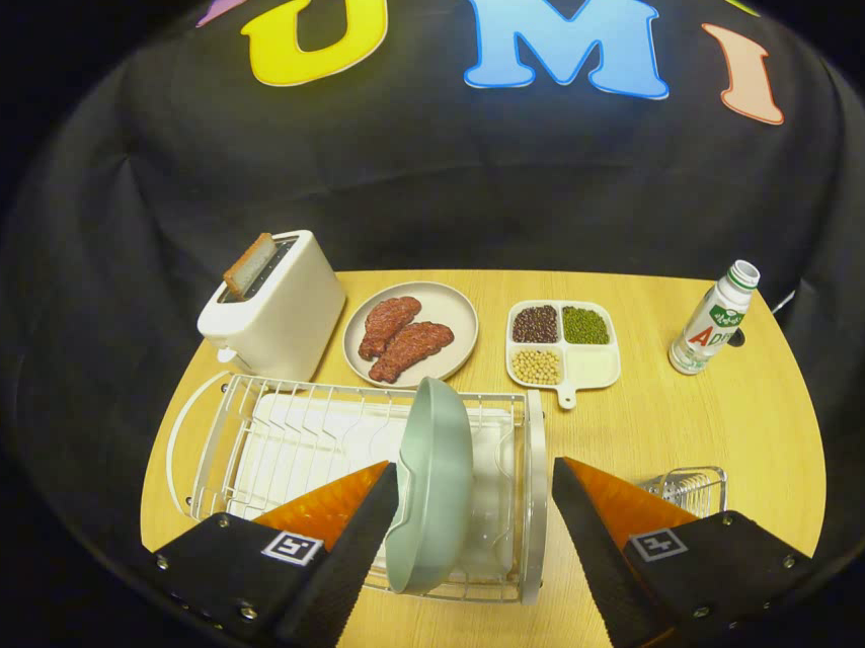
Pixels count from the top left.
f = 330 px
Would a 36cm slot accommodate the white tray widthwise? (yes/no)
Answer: yes
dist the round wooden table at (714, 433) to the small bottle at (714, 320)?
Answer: It comes to 17.3cm.
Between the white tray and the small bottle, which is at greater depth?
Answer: The white tray, by depth.
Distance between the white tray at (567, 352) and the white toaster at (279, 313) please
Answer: I get 38.1cm.
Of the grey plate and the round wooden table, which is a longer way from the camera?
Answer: The more distant is the grey plate.
